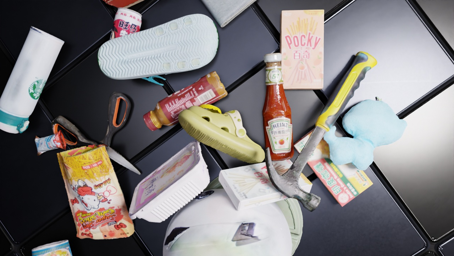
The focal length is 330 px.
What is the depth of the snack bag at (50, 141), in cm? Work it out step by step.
Opposite edges: (36, 145), (65, 139)
True span parallel to the image plane: about 6.4 cm
Span in pixels = sqrt((65 - 36)^2 + (145 - 139)^2) = 30 px
Distance = focal length * true span / span in pixels = 330 * 6.4 / 30 = 70.4 cm
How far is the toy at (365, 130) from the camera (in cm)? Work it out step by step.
Opposite edges: (334, 163), (391, 107)
True span parallel to the image plane: about 15.5 cm
Span in pixels = sqrt((391 - 334)^2 + (163 - 107)^2) = 80 px
Distance = focal length * true span / span in pixels = 330 * 15.5 / 80 = 63.9 cm
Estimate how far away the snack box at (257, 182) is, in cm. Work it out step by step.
Opposite edges: (225, 191), (304, 175)
True span parallel to the image plane: about 15.1 cm
Span in pixels = sqrt((304 - 225)^2 + (191 - 175)^2) = 81 px
Distance = focal length * true span / span in pixels = 330 * 15.1 / 81 = 61.5 cm
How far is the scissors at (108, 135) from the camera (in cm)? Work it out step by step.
Opposite edges: (52, 122), (140, 173)
True span parallel to the image plane: about 22.2 cm
Span in pixels = sqrt((140 - 52)^2 + (173 - 122)^2) = 102 px
Distance = focal length * true span / span in pixels = 330 * 22.2 / 102 = 71.8 cm
